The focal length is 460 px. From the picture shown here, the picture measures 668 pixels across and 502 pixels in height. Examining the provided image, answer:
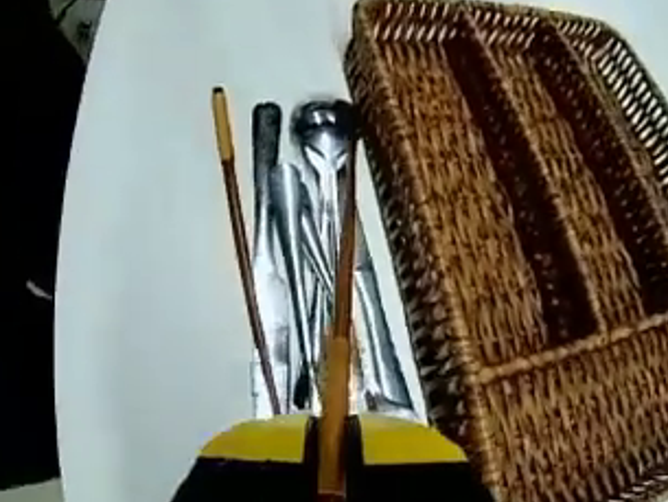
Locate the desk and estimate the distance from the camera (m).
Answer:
(169, 25), 0.316 m

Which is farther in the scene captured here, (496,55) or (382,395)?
(496,55)

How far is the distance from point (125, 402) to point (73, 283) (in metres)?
0.072

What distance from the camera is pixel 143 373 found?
0.704 ft

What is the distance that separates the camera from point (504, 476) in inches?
8.28

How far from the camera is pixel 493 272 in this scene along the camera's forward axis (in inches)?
10.14

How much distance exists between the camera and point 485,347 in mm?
238

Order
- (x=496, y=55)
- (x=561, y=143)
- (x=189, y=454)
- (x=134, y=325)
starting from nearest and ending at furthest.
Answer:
(x=189, y=454)
(x=134, y=325)
(x=561, y=143)
(x=496, y=55)

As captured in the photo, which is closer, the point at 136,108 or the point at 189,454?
the point at 189,454

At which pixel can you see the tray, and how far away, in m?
(563,264), 0.232 m

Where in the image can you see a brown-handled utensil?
[340, 329]

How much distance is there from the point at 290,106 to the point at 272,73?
34mm

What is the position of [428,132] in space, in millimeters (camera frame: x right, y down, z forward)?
(63, -78, 294)

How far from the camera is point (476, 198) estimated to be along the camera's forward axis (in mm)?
278

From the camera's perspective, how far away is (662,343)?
0.821 feet

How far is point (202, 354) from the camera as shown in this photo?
22.4 centimetres

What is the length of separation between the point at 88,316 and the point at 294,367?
4.45 inches

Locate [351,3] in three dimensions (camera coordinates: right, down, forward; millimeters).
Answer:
(16, -210, 353)

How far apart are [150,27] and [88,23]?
129.4 cm

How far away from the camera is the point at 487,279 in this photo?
25.6cm
